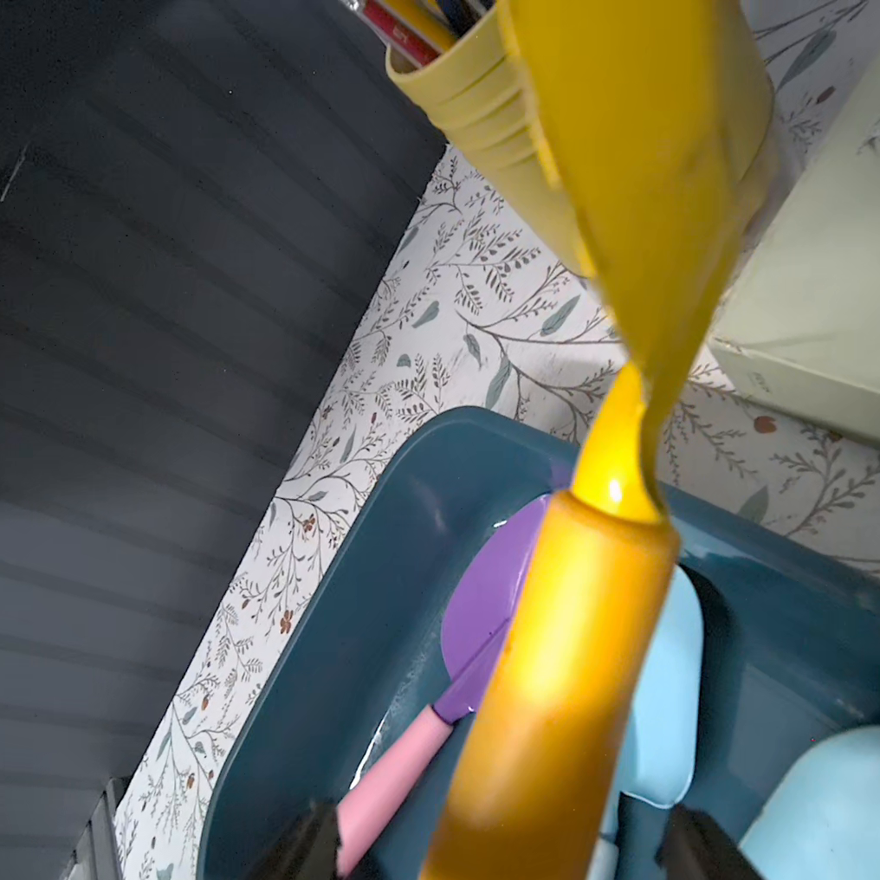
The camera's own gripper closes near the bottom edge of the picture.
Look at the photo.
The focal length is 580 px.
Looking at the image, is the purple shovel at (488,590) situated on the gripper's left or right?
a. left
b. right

a.

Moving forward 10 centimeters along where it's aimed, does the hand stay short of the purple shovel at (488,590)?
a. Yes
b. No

a.

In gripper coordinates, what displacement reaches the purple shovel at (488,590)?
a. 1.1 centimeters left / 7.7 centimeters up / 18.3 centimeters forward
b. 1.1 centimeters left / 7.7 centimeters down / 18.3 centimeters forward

b.

